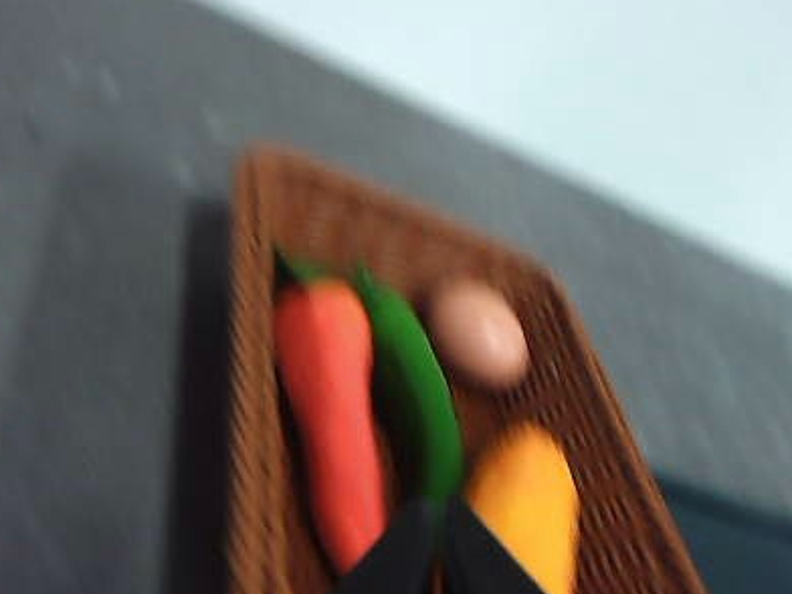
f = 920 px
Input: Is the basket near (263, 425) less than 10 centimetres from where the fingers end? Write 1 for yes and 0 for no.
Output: 0
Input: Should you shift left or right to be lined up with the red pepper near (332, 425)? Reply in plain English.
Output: Left, judging by the image.
